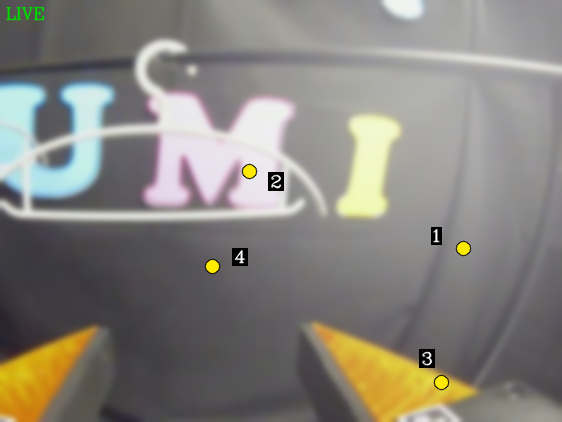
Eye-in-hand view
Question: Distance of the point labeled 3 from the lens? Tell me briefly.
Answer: It's 0.106 m away.

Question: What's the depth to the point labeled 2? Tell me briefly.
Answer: It's 0.903 m away.

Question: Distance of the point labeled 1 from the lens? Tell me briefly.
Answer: The camera is 1.134 m from the point labeled 1.

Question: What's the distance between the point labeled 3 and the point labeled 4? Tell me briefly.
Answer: The distance is about 0.868 m.

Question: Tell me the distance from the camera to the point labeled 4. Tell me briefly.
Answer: It's 0.940 m away.

